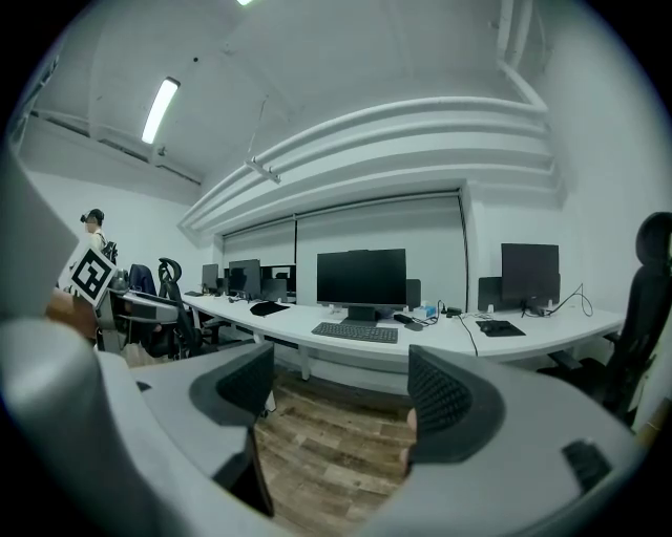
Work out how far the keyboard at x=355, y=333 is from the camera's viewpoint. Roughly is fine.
29in
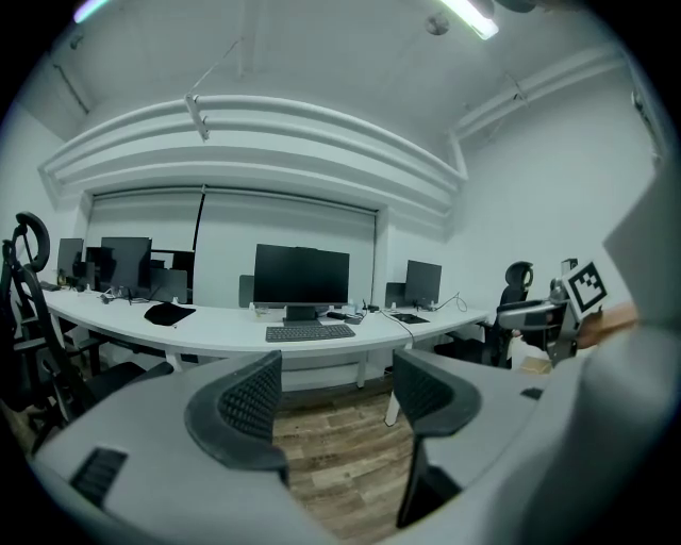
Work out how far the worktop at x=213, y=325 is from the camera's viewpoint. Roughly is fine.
27in
